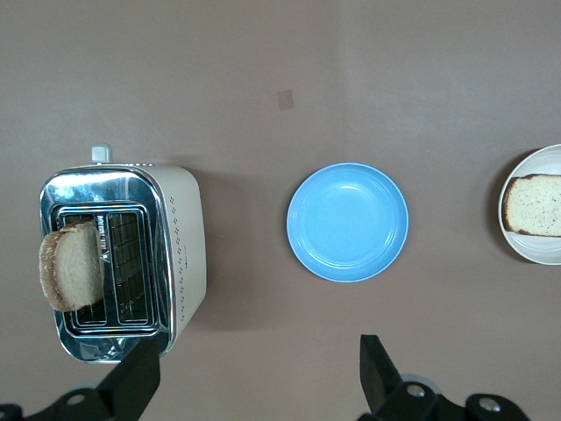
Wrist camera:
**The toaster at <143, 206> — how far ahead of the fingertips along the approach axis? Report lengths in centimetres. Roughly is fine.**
Still 24 cm.

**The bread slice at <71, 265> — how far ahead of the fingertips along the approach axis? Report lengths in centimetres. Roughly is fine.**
Still 22 cm.

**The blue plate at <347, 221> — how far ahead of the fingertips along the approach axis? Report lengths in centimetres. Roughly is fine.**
Still 41 cm.

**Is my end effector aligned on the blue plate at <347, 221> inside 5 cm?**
No.

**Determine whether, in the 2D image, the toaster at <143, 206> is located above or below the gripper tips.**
In the 2D image, the toaster at <143, 206> is above the gripper tips.

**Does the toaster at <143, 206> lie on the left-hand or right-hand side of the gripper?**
Left!

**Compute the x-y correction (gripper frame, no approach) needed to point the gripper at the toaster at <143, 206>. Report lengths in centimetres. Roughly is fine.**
You'd move 15 cm left and 5 cm up.

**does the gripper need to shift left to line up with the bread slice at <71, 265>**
Yes.

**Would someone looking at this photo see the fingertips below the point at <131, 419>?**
No.

